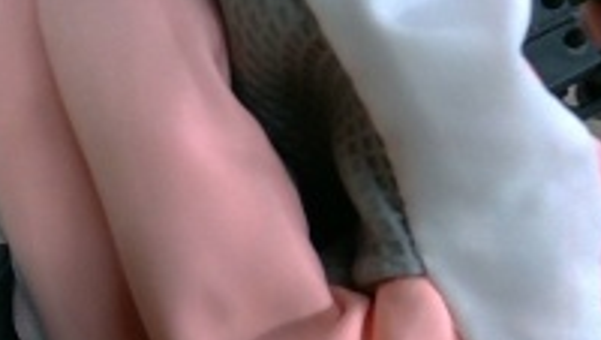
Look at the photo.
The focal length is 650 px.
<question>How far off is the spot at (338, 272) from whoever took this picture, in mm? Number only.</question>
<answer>70</answer>
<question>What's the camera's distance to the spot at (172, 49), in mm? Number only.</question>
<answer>65</answer>
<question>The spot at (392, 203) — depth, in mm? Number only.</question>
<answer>65</answer>
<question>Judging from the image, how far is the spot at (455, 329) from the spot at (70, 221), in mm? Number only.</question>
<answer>43</answer>
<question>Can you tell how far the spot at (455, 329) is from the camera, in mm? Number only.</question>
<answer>63</answer>
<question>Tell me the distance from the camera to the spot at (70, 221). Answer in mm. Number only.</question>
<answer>72</answer>
